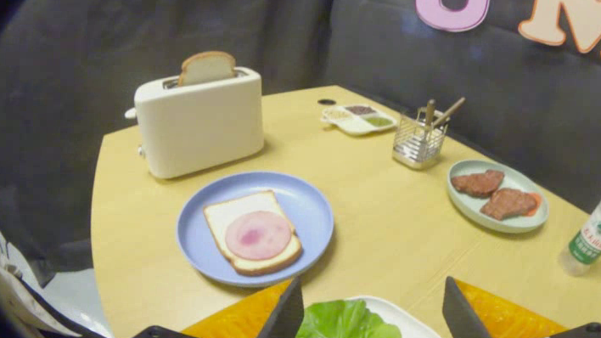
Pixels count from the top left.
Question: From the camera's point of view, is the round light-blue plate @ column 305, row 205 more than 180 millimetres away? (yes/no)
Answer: yes

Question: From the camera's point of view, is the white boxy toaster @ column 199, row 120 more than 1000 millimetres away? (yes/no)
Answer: no

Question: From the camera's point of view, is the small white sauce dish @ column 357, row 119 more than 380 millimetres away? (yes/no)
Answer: yes

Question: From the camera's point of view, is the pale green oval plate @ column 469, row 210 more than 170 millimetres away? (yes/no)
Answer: yes

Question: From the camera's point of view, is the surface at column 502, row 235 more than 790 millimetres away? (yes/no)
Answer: no

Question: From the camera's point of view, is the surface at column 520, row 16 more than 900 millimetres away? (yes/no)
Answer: no

